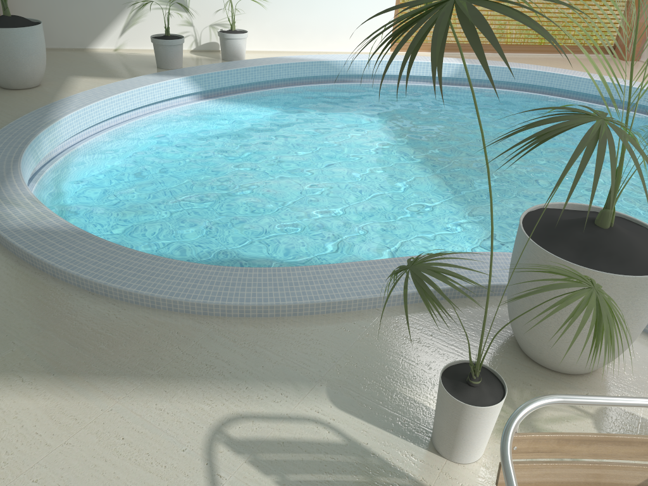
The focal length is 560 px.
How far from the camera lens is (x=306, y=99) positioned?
23.6 ft

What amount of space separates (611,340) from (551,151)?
4803 millimetres

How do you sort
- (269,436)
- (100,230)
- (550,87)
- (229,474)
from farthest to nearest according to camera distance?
(550,87)
(100,230)
(269,436)
(229,474)

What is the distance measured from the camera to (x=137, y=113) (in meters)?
6.25

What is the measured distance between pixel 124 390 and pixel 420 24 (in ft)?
6.20

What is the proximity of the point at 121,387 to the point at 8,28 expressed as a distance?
4.84m

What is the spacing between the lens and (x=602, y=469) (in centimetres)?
149

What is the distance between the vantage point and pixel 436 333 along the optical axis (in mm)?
2839

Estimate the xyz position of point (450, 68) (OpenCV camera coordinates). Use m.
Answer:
(1.82, -2.52, 8.08)

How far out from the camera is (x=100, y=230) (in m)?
4.05

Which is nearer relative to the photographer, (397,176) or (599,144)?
(599,144)

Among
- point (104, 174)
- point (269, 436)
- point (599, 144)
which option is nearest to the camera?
point (599, 144)

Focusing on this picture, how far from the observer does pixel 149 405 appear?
232 cm

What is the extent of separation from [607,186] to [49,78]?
609cm

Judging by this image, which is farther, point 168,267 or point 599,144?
point 168,267

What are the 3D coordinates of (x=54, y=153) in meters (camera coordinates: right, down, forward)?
(-2.48, -0.82, 5.16)

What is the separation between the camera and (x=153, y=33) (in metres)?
7.83

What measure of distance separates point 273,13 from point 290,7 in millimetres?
259

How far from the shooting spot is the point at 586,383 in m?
2.59

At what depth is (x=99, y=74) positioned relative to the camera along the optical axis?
6.71 meters

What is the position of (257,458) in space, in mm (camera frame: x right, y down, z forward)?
(-251, 818, 2130)

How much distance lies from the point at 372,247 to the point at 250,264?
0.90m
